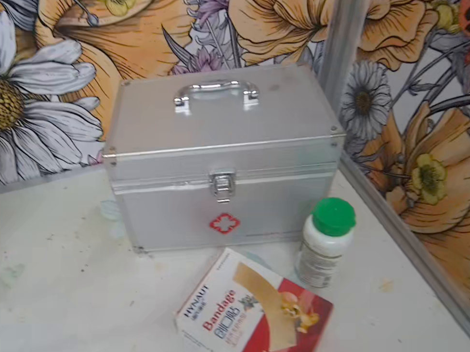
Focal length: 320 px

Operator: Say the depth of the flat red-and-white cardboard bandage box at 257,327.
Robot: About 12.6 inches.
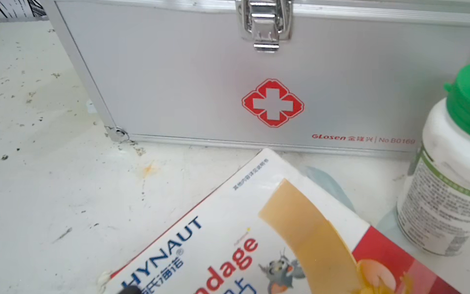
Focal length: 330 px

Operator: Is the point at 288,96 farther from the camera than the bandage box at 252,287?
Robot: Yep.
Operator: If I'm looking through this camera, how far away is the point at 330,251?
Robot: About 6.2 inches.
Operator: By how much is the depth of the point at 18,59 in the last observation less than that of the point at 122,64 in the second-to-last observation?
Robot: 5.2 inches.
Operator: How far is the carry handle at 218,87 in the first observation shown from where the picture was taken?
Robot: About 15.9 inches.
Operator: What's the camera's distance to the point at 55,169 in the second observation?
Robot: About 10.7 inches.
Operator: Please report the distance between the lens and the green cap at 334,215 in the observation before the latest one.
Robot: About 13.6 inches.
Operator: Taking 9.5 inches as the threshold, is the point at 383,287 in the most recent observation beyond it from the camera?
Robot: Nope.
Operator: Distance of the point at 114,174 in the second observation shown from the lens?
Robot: About 10.3 inches.
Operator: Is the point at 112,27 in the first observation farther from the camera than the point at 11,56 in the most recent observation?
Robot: Yep.
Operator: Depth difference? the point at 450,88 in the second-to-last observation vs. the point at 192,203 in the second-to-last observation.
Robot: About 2.3 inches.
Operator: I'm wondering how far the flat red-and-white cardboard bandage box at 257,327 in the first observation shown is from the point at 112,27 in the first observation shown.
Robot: About 16.8 inches.
